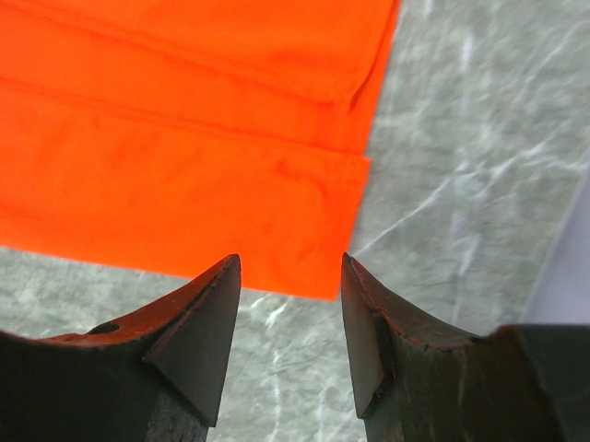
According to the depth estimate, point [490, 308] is 10.5 inches from the camera.
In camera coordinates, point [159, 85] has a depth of 8.6 inches.
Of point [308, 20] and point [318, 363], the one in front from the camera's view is point [308, 20].
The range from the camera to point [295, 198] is 9.2 inches.
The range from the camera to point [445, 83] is 9.1 inches.
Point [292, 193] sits 9.2 inches from the camera.
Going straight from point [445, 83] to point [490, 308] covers 6.5 inches.
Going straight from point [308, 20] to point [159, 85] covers 3.8 inches.
